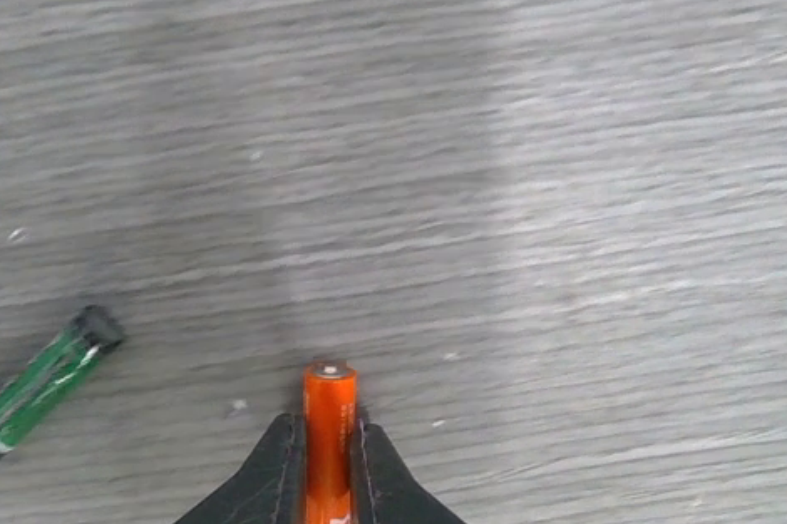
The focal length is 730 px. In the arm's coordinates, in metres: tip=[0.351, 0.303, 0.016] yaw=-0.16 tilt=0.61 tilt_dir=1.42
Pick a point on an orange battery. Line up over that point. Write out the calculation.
Orange battery: at (332, 377)
Spot straight below the gripper: (329, 440)
Offset right in the image: about 0.001 m
Offset up in the image: about 0.014 m
Image right, in the arm's axes = (cos(yaw), sin(yaw)) = (cos(-0.16), sin(-0.16)) = (0.987, -0.159)
Image up, in the arm's axes = (-sin(yaw), cos(yaw)) = (0.159, 0.987)
Move = offset right * image right + offset up * image up = 0.001 * (0.987, -0.159) + 0.014 * (0.159, 0.987) = (0.003, 0.014) m
New position = tip + move = (0.351, 0.303) + (0.003, 0.014) = (0.354, 0.317) m
Distance to move = sqrt(0.003^2 + 0.014^2) = 0.014 m
Lined up already (within 0.02 m)? 0.014 < 0.02, so yes
